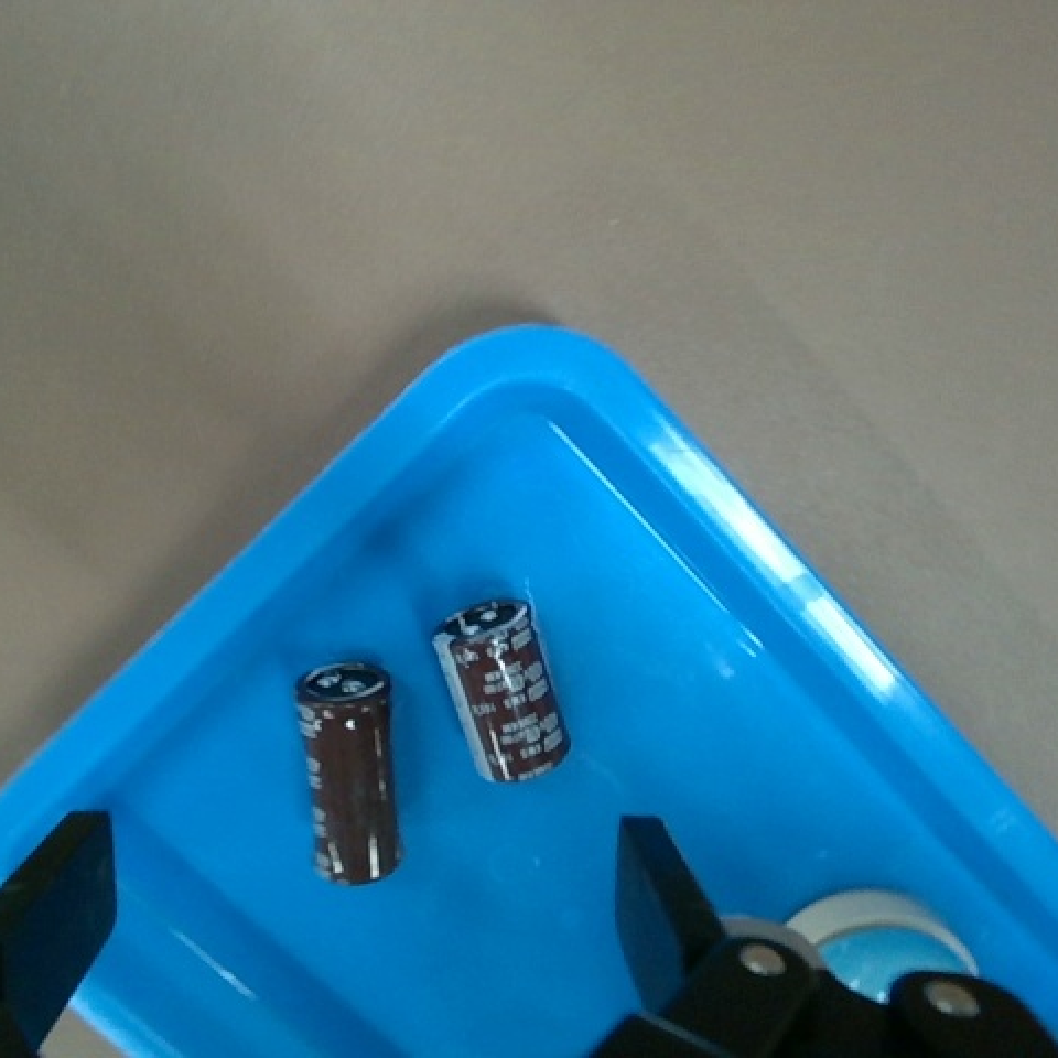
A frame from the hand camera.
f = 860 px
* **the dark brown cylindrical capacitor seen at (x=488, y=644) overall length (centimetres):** 5.0
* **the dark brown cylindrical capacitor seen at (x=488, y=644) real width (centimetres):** 2.7
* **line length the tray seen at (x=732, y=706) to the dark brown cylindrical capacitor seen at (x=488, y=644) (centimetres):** 8.9
